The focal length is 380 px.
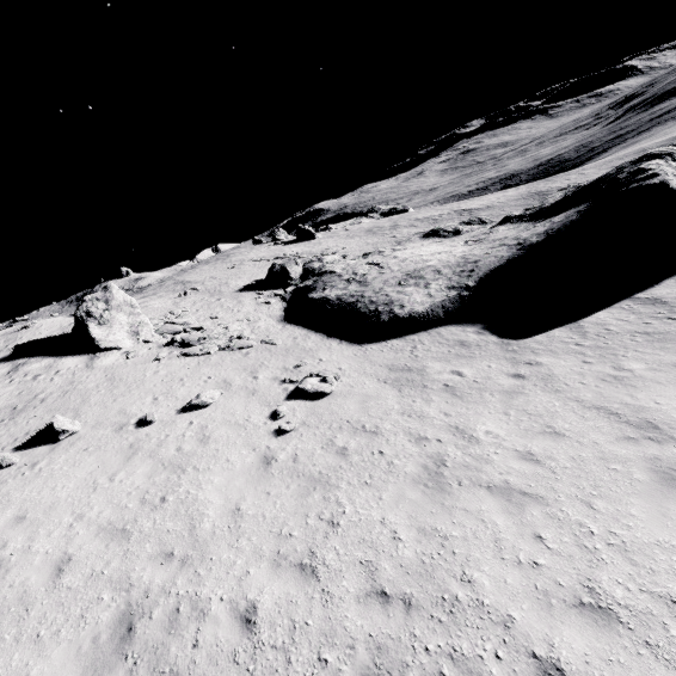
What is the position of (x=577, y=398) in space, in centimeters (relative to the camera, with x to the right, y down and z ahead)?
(607, 151, 966)

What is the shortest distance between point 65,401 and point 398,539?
13.7 meters

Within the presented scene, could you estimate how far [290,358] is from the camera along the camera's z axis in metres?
16.7

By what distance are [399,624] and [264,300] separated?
23160 mm

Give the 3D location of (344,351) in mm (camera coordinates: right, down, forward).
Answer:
(298, 579, 16850)

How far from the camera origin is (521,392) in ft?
34.7

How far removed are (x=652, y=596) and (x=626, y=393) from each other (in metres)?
5.80

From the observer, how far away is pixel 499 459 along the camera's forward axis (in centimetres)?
809

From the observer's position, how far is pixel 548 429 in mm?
8683

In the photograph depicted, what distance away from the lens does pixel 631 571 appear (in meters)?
5.25

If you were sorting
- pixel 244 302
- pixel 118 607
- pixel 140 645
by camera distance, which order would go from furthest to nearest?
pixel 244 302
pixel 118 607
pixel 140 645

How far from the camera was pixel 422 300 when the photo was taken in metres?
18.6

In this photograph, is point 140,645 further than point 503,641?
Yes

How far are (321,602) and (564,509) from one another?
14.0 ft

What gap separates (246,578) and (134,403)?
950 cm

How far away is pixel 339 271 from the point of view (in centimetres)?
2600

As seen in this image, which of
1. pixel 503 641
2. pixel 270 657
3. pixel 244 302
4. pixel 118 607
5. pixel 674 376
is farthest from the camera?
pixel 244 302

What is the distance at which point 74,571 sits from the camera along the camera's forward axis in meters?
7.35

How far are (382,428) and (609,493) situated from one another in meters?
5.08

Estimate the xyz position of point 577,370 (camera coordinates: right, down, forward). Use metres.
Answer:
(6.98, 0.94, 11.08)

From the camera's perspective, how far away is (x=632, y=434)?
789 cm

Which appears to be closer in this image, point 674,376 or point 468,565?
point 468,565
